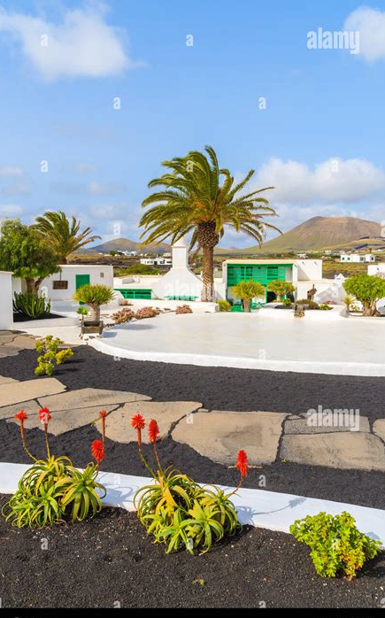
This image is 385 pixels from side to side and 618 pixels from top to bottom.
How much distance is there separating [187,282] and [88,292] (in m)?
16.4

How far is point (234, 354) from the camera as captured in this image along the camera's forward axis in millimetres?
8767

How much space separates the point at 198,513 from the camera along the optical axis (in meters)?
2.86

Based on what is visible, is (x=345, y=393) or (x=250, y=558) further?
(x=345, y=393)

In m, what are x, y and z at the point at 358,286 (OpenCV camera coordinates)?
(6.00, -0.82, 16.64)

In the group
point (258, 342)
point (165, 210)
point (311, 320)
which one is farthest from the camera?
point (165, 210)

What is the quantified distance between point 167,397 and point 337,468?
2832 mm

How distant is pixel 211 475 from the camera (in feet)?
12.6

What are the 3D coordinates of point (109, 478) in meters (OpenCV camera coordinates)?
(-0.66, 1.34, 3.61)

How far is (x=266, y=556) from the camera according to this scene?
2.66 m

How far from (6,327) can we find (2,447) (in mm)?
9761

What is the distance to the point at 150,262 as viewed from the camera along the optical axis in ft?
230

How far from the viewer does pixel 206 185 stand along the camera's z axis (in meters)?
21.6

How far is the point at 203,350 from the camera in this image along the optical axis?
9373 millimetres

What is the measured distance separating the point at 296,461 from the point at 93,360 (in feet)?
18.7

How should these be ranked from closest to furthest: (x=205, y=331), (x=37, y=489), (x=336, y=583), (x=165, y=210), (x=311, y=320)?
(x=336, y=583), (x=37, y=489), (x=205, y=331), (x=311, y=320), (x=165, y=210)

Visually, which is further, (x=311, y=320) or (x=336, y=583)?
(x=311, y=320)

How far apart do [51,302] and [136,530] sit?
72.5 feet

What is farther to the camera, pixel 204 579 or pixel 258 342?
pixel 258 342

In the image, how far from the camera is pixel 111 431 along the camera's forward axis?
4920 mm

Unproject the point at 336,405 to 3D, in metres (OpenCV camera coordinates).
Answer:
(1.87, 1.24, 5.93)

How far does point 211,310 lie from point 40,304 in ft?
23.5

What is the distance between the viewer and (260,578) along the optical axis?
247 centimetres
